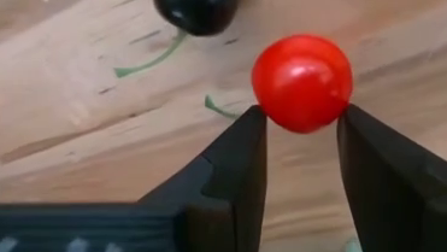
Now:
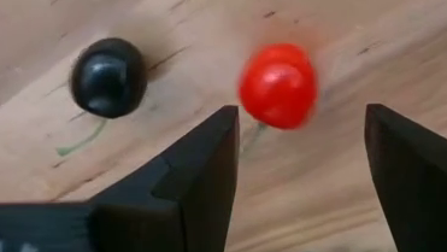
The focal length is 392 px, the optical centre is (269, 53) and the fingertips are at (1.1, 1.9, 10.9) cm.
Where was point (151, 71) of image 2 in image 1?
out of view
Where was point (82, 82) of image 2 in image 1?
out of view
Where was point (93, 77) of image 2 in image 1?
out of view
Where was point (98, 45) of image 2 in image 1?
out of view
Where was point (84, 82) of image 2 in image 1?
out of view
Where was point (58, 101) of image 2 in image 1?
[124, 17]
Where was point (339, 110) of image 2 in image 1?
out of view
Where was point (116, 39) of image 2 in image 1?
out of view
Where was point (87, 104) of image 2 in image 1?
[171, 13]
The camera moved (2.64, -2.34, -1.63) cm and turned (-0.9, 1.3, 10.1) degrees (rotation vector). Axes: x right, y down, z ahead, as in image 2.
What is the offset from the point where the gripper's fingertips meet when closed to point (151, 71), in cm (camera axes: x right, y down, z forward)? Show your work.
Match in image 1: out of view, so can't triangulate
Estimated depth ≈ 13.7 cm
Right of the camera = (x - centre x) * depth / focal length = (151 - 269) * 13.7 / 392 = -4.1 cm
Down from the camera = (y - centre y) * depth / focal length = (71 - 53) * 13.7 / 392 = 0.6 cm
From the fingertips = (right, down, depth) - fingertips = (-4.1, 0.6, 13.7) - (1.1, 1.9, 10.9) = (-5.2, -1.3, 2.8) cm
Between the fingers? no
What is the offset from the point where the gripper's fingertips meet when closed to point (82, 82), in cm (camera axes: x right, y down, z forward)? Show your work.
Match in image 1: out of view, so can't triangulate
Estimated depth ≈ 11.9 cm
Right of the camera = (x - centre x) * depth / focal length = (82 - 269) * 11.9 / 392 = -5.7 cm
Down from the camera = (y - centre y) * depth / focal length = (82 - 53) * 11.9 / 392 = 0.9 cm
From the fingertips = (right, down, depth) - fingertips = (-5.7, 0.9, 11.9) - (1.1, 1.9, 10.9) = (-6.8, -1.0, 1.0) cm
Between the fingers? no
